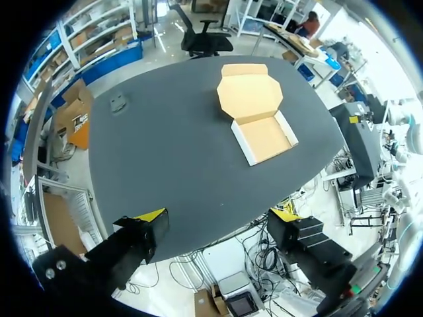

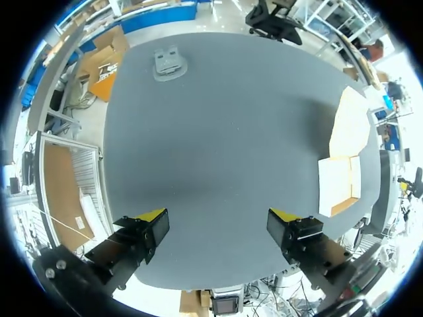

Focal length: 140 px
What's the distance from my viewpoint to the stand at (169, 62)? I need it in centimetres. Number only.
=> 24.0
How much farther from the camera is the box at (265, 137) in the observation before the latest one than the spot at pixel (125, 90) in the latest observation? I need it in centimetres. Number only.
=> 21.1
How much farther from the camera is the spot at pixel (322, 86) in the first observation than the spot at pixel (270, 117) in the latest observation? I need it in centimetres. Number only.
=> 175.6
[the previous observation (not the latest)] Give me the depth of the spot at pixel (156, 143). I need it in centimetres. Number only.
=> 39.0
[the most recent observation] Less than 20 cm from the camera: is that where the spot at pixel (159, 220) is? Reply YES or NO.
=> YES
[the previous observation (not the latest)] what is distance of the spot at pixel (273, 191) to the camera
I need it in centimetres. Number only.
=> 40.9
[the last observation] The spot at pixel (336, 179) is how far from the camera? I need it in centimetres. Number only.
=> 27.4
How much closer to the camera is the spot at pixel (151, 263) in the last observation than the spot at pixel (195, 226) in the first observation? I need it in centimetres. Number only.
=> 11.6
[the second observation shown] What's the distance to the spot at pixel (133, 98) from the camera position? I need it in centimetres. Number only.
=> 24.7
